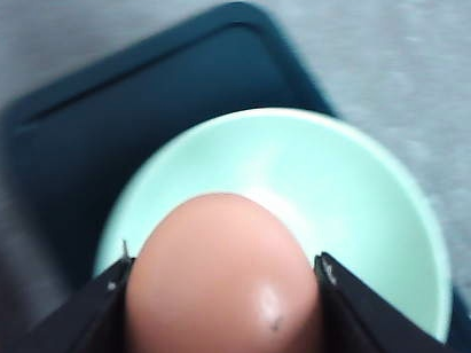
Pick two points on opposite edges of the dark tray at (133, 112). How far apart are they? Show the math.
Real size ≈ 16.6 cm
Edge pixels: (26, 208), (283, 37)
Size in pixels = sqrt((283 - 26)^2 + (208 - 37)^2) = 309 px
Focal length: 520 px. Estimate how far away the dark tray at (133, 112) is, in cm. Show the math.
Depth = focal length * real size / size in pixels = 520 * 16.6 / 309 = 27.9 cm
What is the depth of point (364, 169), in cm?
23.3
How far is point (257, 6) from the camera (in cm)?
30.0
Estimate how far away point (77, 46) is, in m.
0.29
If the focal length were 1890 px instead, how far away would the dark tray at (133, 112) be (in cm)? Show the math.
Depth = focal length * real size / size in pixels = 1890 * 16.6 / 309 = 101.5 cm
